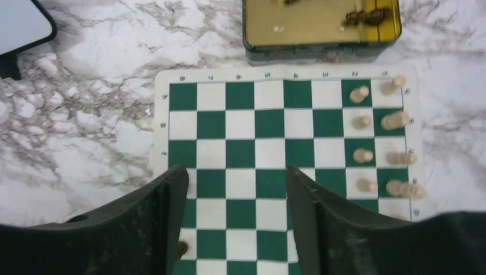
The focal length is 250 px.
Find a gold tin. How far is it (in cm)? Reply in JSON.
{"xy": [292, 31], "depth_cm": 32.3}
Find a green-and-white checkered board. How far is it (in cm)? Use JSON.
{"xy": [249, 120], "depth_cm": 31.6}
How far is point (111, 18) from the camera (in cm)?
34.4
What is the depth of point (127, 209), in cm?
8.2
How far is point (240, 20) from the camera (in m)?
0.33
